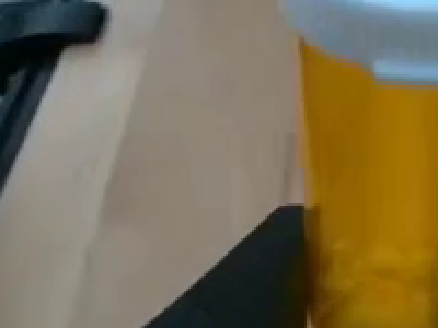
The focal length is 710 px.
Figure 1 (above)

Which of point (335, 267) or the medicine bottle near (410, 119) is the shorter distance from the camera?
The medicine bottle near (410, 119)

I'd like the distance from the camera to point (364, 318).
Roughly 9.0 cm

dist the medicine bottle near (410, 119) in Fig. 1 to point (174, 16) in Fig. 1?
Roughly 28.4 cm

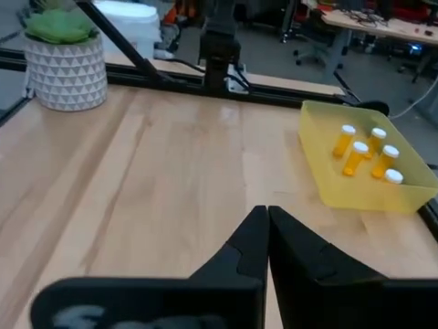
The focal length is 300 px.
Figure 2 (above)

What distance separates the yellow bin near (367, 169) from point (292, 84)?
Roughly 37.7 cm

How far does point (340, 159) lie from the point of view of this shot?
Roughly 57.8 cm

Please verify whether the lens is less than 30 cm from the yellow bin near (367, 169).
Nope

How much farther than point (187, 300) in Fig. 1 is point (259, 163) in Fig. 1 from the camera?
Roughly 18.4 cm

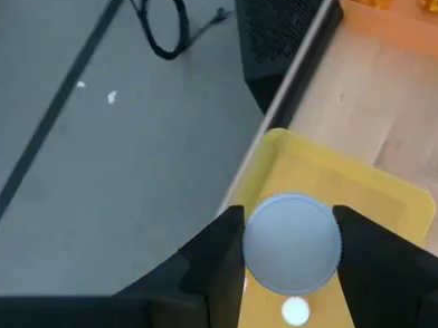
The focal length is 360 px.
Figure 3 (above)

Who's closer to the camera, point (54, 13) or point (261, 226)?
Point (261, 226)

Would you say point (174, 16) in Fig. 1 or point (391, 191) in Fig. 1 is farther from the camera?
Point (174, 16) in Fig. 1

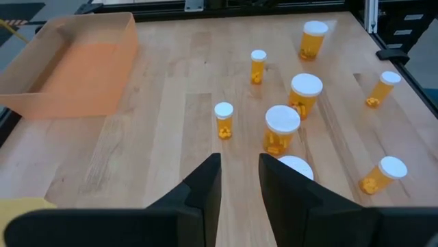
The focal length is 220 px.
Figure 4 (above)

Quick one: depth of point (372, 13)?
Roughly 51.6 cm

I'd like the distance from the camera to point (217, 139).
Roughly 35.4 cm

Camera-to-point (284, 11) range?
Roughly 58.3 cm

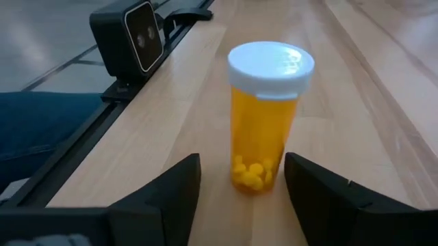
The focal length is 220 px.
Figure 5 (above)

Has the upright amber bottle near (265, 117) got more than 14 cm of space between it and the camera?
Nope

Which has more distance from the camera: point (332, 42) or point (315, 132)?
Point (332, 42)

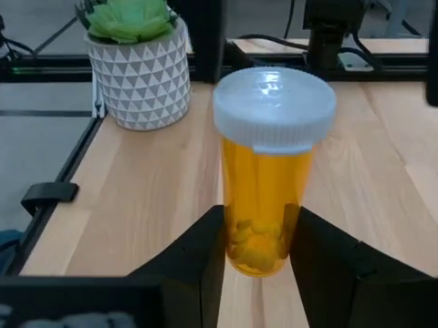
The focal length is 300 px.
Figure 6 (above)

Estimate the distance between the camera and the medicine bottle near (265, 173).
Roughly 6.5 cm

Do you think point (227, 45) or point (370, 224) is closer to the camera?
Point (370, 224)

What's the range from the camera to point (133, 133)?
Roughly 43.0 cm

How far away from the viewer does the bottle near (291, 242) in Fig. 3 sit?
Roughly 9.3 cm

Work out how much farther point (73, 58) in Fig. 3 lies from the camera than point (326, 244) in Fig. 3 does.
Roughly 152.7 cm

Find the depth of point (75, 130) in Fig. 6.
Roughly 180.3 cm

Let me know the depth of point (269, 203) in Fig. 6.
Roughly 7.3 cm

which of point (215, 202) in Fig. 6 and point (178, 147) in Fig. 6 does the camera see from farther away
Point (178, 147) in Fig. 6

